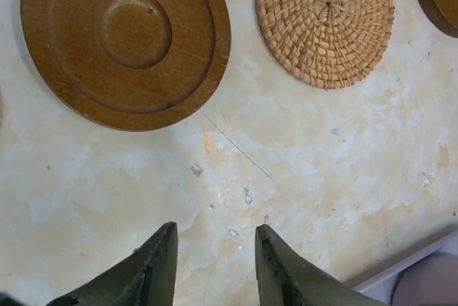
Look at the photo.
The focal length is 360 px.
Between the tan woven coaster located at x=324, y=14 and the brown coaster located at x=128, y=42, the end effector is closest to the brown coaster.
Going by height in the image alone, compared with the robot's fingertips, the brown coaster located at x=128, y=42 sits higher.
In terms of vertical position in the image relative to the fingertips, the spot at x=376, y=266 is further down.
